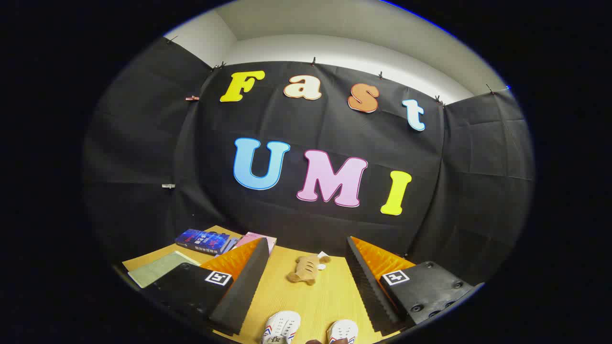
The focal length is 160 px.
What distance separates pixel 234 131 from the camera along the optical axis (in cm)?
90.2

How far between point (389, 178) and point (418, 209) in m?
0.36

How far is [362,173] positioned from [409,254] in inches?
33.82

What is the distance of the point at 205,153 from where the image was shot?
3.033 ft

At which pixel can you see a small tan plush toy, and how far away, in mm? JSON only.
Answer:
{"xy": [307, 269], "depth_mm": 552}

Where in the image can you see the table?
(330, 296)

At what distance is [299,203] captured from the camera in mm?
896

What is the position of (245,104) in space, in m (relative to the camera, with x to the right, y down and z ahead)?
(-0.442, -0.575, 0.890)

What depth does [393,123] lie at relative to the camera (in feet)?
2.81

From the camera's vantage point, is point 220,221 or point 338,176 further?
point 220,221

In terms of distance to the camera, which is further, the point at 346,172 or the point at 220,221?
the point at 220,221

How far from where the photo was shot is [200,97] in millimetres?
892

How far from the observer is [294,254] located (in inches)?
30.15

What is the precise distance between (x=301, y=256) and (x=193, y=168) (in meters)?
1.03

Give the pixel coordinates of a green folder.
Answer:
[160,270]

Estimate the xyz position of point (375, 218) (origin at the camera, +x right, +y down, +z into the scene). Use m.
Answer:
(0.400, 0.282, 0.882)

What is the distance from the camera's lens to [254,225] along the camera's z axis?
92.1 centimetres

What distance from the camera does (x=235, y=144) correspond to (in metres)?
0.90

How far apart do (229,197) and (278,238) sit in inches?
17.28
